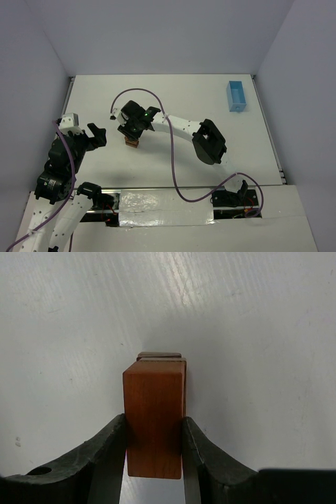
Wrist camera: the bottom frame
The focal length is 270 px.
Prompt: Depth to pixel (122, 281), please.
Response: about 19.6 cm

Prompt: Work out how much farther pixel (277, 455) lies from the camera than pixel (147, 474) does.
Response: about 7.1 cm

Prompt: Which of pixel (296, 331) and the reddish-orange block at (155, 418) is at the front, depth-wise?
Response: the reddish-orange block at (155, 418)

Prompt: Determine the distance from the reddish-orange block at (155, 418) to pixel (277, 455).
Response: about 13.1 cm

